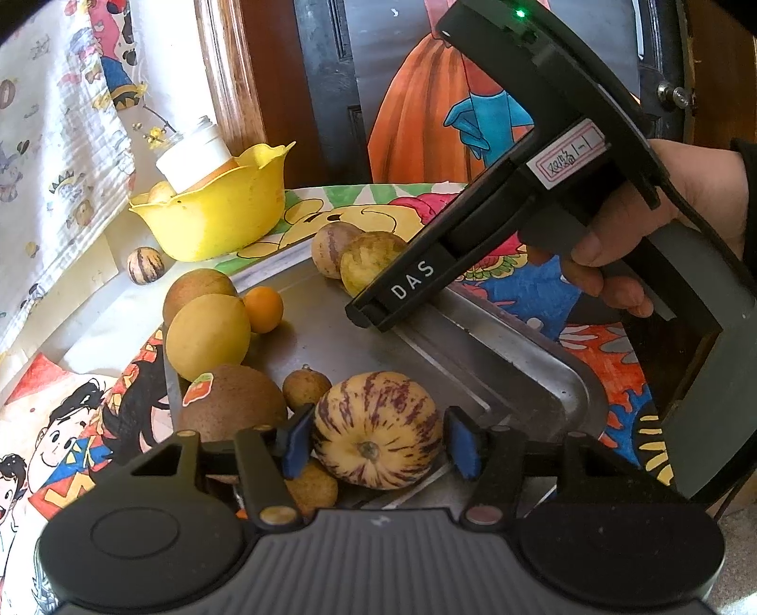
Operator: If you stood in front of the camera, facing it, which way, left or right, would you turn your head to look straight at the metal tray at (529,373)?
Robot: left
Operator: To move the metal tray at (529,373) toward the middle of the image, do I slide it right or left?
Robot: left
